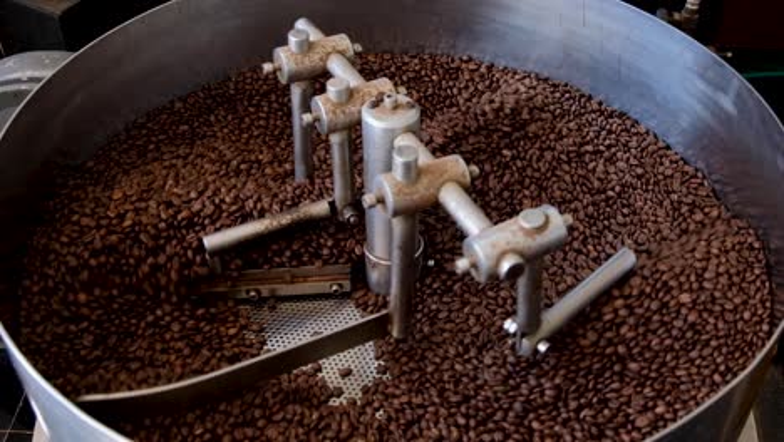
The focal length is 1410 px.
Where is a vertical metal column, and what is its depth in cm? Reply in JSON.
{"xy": [377, 164], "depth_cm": 120.9}
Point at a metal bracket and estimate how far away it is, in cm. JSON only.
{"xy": [283, 282], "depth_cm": 130.2}
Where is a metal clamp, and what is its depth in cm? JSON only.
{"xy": [513, 243], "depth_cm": 106.4}
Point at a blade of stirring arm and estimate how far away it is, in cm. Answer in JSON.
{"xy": [233, 375], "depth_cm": 115.2}
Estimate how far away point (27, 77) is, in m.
1.426
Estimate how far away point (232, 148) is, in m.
1.430
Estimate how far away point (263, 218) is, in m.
1.303
